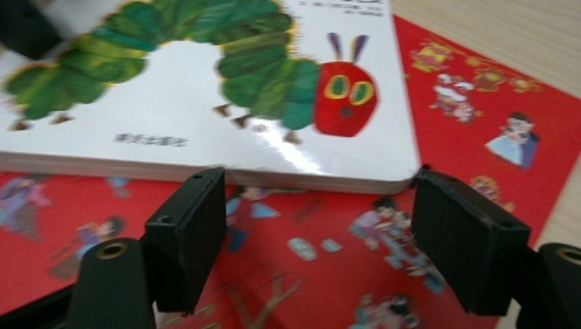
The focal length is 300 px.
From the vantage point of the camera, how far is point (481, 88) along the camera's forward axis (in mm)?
143

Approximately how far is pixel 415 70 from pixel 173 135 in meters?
0.121

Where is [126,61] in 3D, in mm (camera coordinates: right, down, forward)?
(-64, -40, 115)

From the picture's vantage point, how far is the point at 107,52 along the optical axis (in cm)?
11.8

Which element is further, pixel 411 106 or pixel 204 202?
pixel 411 106

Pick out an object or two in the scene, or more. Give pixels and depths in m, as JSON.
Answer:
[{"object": "red cover", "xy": [480, 124], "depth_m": 0.131}]

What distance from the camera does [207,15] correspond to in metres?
0.141

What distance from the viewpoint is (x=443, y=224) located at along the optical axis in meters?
0.076

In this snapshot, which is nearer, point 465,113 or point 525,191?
point 525,191

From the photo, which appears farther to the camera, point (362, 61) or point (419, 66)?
point (419, 66)

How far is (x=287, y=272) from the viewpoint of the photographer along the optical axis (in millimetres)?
98

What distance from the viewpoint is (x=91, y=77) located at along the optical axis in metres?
0.108

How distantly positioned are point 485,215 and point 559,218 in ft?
0.288

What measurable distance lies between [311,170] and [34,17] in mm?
127

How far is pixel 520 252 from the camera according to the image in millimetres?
60

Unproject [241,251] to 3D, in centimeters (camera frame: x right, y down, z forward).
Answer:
(-1.6, 3.0, 10.1)

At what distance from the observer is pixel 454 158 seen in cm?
12.2
